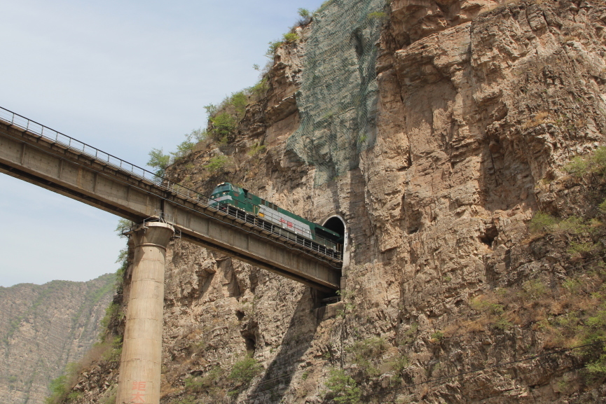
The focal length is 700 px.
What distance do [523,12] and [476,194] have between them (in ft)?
28.7

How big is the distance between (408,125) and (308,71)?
10883 millimetres

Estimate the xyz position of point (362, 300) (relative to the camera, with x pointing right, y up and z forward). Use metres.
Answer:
(2.70, -4.48, 31.81)

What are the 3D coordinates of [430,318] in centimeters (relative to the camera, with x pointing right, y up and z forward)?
(516, -470, 2838)

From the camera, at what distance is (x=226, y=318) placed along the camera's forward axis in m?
38.5

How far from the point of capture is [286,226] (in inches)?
1427

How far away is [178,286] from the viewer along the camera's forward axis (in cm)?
4232

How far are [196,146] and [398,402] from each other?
2865cm

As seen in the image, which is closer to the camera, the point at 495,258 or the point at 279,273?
the point at 495,258

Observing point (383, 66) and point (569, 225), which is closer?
point (569, 225)

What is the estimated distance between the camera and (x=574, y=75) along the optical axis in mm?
29265

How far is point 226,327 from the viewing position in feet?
124

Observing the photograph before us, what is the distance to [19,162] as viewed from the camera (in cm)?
2598

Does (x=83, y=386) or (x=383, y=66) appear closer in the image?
(x=383, y=66)

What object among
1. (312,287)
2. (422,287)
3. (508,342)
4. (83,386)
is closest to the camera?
(508,342)

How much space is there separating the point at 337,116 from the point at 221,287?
1187 cm

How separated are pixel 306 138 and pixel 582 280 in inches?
788

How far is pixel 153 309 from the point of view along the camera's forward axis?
27.2 meters

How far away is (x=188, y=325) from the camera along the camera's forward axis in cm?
4040

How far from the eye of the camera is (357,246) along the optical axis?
34259mm

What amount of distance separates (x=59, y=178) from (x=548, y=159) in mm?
19206

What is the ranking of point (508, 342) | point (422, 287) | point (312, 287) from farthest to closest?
point (312, 287) → point (422, 287) → point (508, 342)

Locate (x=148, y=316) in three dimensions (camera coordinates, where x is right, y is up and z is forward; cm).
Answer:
(-595, -441, 2700)
